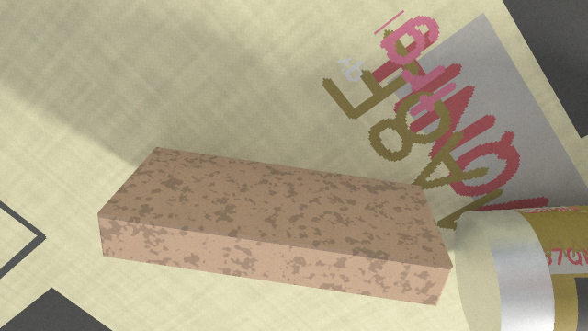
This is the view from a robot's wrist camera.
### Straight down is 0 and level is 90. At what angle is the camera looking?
28 deg

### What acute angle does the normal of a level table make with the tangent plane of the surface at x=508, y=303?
64 deg

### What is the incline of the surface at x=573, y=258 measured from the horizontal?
55 deg

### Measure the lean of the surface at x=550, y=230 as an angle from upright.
9 deg

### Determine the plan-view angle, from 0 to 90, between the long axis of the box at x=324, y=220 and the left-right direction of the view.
7 deg

